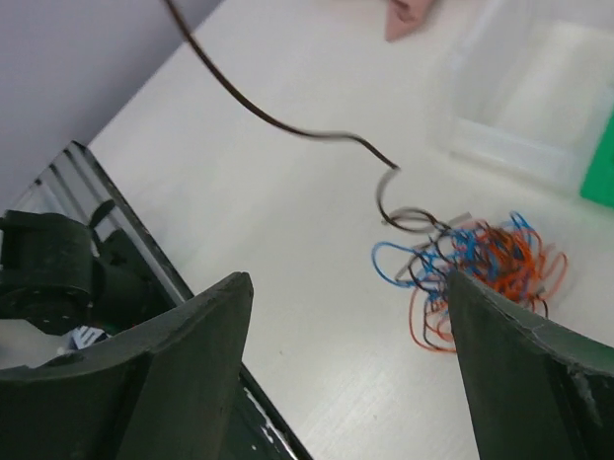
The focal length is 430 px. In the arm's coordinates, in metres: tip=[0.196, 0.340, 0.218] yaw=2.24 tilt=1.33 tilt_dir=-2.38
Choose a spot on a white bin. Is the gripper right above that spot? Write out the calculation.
White bin: pixel (543, 63)
Where the gripper would land: (446, 358)
Error right in the image: about 0.112 m
Error up in the image: about 0.252 m
Image right, in the arm's axes = (cos(yaw), sin(yaw)) = (cos(2.24), sin(2.24)) = (-0.620, 0.784)
Image up, in the arm's axes = (-sin(yaw), cos(yaw)) = (-0.784, -0.620)
Move = error right * image right + error up * image up = 0.112 * (-0.620, 0.784) + 0.252 * (-0.784, -0.620) = (-0.267, -0.068) m
New position = tip + move = (0.196, 0.340) + (-0.267, -0.068) = (-0.071, 0.272) m
Distance to move = sqrt((-0.267)^2 + (-0.068)^2) = 0.276 m
Lined up (within 0.02 m)? 0.276 >= 0.02, so no
